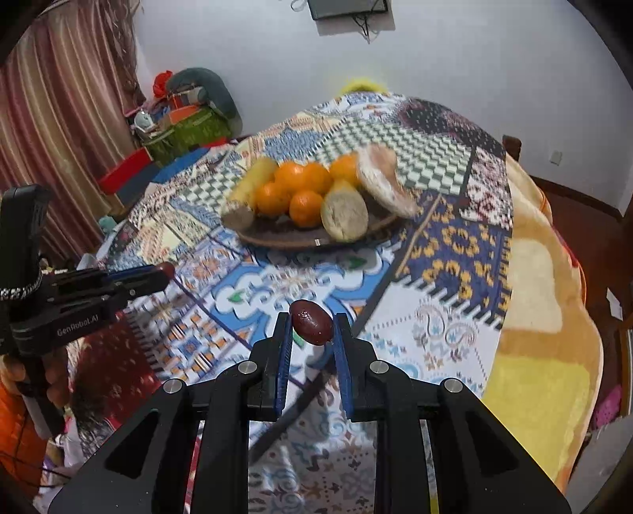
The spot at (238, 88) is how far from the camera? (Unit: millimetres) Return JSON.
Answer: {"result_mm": 1294}
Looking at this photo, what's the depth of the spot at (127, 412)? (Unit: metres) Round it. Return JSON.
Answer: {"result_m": 0.13}
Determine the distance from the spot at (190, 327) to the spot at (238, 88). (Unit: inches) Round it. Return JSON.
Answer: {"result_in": 67}
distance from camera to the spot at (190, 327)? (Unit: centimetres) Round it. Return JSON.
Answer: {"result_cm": 19}
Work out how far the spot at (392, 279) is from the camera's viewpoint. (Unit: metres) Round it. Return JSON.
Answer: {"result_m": 0.18}
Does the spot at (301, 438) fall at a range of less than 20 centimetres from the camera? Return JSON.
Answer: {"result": true}
